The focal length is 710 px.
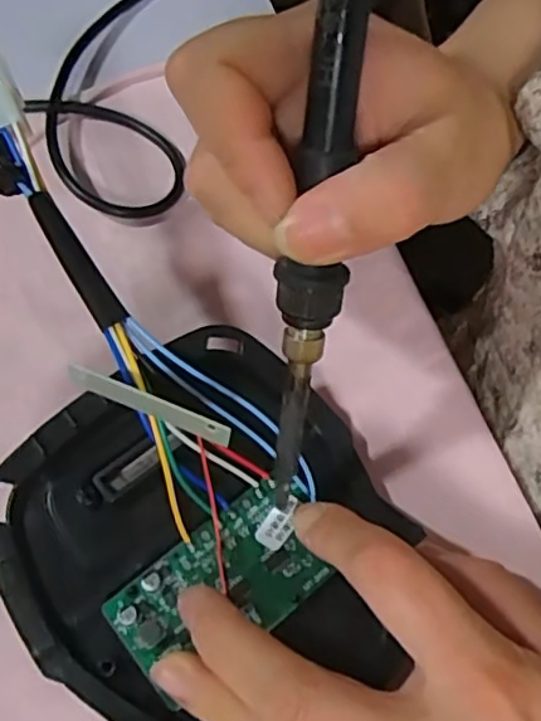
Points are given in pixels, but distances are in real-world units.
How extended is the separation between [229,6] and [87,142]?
0.115 metres

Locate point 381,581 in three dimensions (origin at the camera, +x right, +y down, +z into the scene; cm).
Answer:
(3.1, 6.2, 19.9)

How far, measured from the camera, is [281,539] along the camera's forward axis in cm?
24.6

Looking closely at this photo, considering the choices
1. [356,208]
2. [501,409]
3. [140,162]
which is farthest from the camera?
[140,162]

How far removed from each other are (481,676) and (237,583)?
0.282 feet

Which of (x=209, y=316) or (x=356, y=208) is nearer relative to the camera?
(x=356, y=208)

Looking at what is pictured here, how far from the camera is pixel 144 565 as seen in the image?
0.797ft

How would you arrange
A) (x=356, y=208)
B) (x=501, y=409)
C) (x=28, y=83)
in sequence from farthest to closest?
(x=28, y=83) > (x=501, y=409) > (x=356, y=208)

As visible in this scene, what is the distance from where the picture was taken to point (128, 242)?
0.998 feet

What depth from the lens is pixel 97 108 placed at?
1.086 feet

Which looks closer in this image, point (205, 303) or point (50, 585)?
point (50, 585)

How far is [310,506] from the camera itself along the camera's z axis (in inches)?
9.55

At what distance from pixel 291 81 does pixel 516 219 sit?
0.094 metres

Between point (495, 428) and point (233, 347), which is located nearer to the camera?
point (233, 347)

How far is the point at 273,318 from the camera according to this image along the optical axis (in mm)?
290

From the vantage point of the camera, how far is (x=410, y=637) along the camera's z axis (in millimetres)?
193

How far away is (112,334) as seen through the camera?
0.730ft

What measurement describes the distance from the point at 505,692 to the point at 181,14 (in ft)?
1.095

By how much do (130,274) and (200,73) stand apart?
13.4 cm

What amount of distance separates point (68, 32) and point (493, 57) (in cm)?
30.1

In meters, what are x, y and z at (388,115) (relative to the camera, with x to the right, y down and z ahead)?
(0.033, -0.068, 0.199)

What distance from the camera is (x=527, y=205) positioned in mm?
228

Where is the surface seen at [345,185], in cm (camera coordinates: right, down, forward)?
(1.9, -4.4, 18.1)
